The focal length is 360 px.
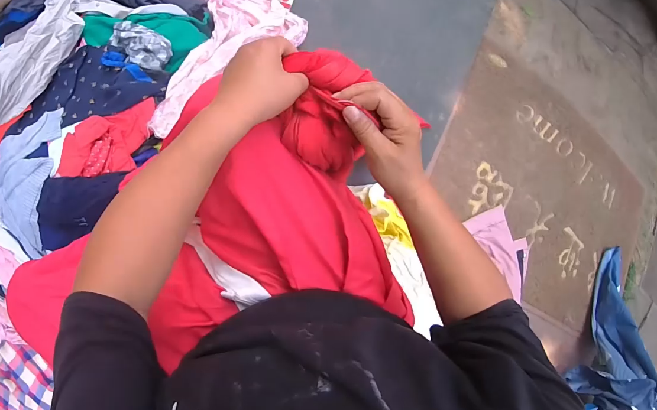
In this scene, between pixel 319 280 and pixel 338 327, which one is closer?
pixel 338 327

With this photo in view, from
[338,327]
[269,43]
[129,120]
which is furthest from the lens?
[129,120]

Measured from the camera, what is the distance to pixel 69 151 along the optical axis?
574 millimetres

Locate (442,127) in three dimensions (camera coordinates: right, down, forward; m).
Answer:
(0.330, -0.215, 0.988)

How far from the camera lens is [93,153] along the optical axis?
1.917 ft

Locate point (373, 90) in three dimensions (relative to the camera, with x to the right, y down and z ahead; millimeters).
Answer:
(49, -120, 368)

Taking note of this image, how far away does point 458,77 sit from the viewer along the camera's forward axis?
0.982 metres

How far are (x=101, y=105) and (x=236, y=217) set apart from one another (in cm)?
42.8

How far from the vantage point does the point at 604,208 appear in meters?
1.041

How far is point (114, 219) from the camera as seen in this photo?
290mm

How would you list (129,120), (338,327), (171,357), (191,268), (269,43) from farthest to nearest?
(129,120)
(191,268)
(171,357)
(269,43)
(338,327)

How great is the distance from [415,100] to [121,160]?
2.465 ft

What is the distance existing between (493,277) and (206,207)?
1.258ft

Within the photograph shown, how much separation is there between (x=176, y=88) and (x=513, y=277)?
100.8 cm

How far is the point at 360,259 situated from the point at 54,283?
1.439 ft

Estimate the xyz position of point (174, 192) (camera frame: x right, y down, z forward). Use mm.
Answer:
(-138, -11, 306)

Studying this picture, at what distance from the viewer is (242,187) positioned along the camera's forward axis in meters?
0.428

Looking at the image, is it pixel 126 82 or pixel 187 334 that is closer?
pixel 187 334

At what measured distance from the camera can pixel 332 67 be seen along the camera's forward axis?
0.394 m

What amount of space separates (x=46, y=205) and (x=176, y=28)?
48.1 centimetres

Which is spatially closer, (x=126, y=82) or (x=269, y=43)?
(x=269, y=43)

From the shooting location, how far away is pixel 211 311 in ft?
1.530

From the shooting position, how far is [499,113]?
3.286 ft
